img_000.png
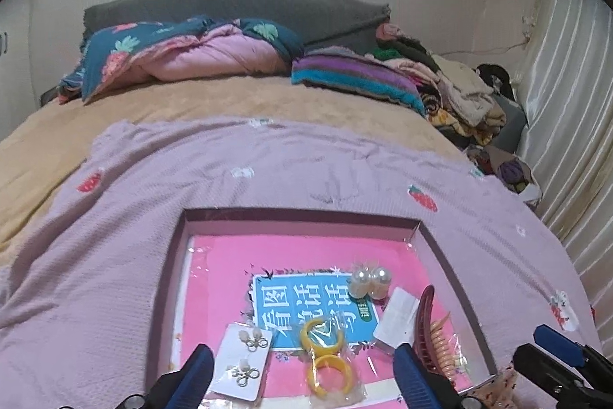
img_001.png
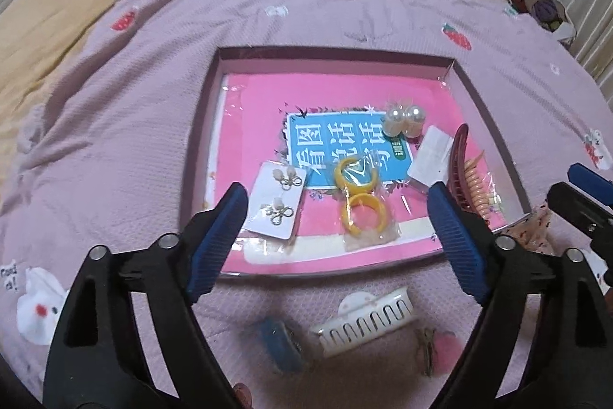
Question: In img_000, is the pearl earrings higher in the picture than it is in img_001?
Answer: no

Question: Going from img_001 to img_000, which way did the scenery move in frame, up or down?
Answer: down

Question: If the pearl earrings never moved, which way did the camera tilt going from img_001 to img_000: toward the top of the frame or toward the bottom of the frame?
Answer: toward the top of the frame

